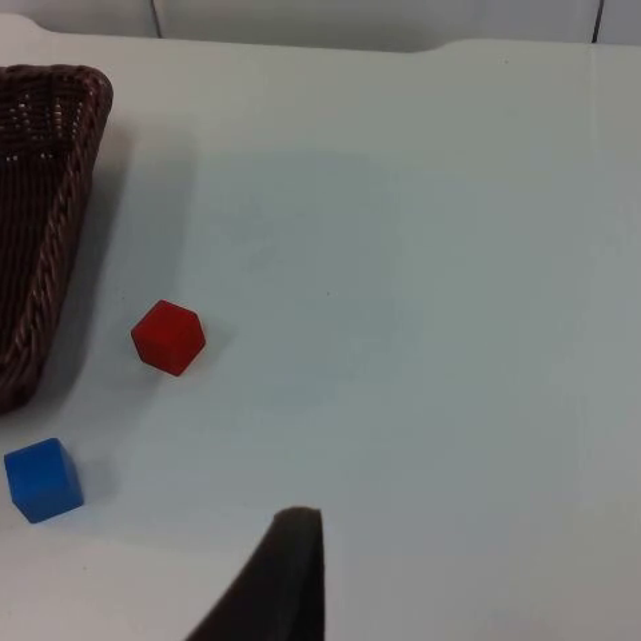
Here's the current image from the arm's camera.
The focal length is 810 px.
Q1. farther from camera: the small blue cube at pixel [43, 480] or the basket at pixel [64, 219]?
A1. the basket

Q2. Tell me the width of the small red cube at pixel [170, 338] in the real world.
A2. 3.9 centimeters

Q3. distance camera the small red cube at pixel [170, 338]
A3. 47.9 centimeters

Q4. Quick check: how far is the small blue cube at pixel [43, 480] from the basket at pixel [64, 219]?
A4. 16.2 centimeters

